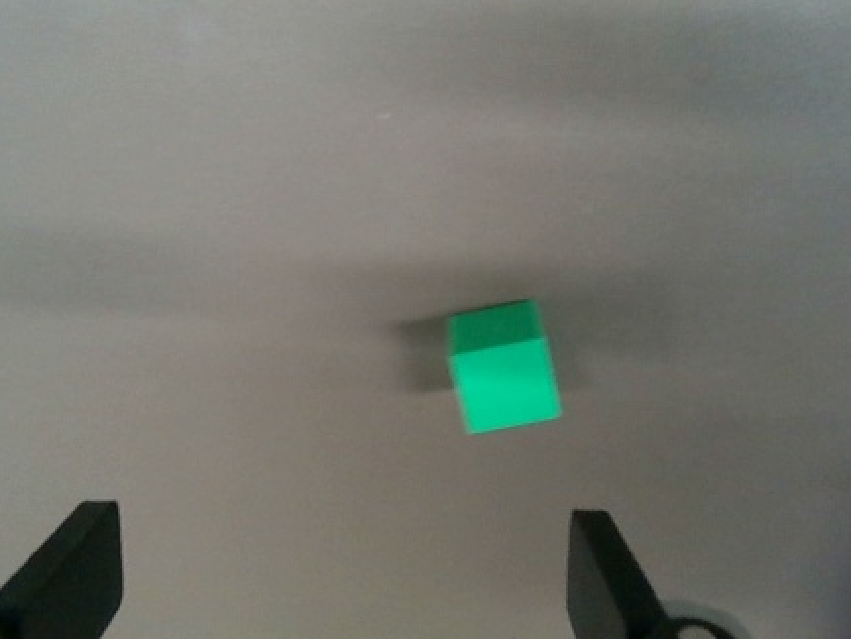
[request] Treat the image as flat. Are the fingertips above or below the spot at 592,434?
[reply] In the image, the fingertips are below the spot at 592,434.
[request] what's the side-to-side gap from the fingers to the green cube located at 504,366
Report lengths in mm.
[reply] Looks like 49 millimetres right.
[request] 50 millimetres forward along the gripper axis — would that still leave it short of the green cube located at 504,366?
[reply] Yes.
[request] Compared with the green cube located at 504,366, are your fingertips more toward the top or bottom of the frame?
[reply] The fingertips are closer to the bottom edge than the green cube located at 504,366.
